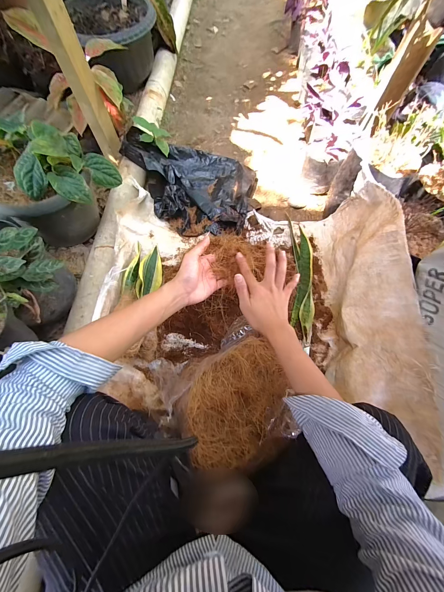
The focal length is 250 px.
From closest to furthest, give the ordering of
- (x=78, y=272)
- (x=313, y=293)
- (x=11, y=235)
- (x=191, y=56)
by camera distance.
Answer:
(x=11, y=235), (x=78, y=272), (x=313, y=293), (x=191, y=56)

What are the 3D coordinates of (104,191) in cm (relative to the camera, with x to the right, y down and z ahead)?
(-36.9, -32.8, 78.2)

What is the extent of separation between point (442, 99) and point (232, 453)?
1469mm

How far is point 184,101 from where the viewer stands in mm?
1074

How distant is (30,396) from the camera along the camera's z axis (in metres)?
0.22

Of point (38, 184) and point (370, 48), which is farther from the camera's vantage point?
point (370, 48)

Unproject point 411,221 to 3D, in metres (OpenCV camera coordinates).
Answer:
(0.453, -0.178, 0.595)

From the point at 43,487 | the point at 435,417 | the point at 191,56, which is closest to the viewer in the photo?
the point at 43,487

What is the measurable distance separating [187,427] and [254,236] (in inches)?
22.86

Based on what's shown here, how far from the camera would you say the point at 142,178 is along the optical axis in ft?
2.68

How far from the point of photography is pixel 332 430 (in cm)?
27.5

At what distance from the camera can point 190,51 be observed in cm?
123.8

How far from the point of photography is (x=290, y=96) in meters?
1.12

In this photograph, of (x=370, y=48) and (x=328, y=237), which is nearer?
(x=328, y=237)

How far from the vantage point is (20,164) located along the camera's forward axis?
507 mm

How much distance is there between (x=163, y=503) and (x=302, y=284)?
0.58 meters

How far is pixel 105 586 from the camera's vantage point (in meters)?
0.25

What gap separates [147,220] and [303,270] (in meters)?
0.51

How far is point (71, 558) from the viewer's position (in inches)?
9.51

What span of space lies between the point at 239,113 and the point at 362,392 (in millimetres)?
1142

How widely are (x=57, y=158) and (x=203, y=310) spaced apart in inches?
17.58

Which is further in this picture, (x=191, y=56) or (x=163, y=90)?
(x=191, y=56)

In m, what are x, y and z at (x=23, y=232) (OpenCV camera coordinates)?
(-0.344, -0.109, 0.430)
